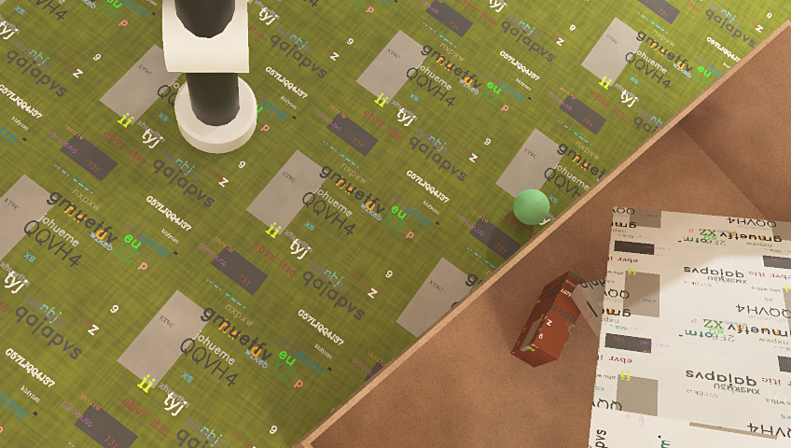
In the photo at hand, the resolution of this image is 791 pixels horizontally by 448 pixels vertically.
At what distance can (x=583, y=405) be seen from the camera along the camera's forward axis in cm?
82.0

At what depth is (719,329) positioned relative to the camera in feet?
2.16

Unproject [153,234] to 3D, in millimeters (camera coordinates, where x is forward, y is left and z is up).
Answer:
(799, 251, -11)

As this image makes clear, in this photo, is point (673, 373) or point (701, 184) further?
point (701, 184)

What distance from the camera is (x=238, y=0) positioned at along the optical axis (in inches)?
26.26

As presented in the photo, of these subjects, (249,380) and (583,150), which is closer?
(249,380)

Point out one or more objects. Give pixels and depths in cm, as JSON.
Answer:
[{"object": "box", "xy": [549, 322], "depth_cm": 76.5}]

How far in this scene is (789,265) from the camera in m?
0.72

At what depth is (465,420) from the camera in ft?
2.61

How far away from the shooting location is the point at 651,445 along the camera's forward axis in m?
0.61

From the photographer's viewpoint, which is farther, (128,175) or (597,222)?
(597,222)

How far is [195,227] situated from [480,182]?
0.32 meters

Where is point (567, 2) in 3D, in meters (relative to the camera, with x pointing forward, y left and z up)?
(0.972, -0.217, 0.279)

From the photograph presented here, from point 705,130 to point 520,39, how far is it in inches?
9.67

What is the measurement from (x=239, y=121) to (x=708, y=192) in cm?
55.5

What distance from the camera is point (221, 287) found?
795 millimetres

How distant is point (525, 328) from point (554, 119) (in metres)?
0.26

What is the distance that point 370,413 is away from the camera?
78.0cm
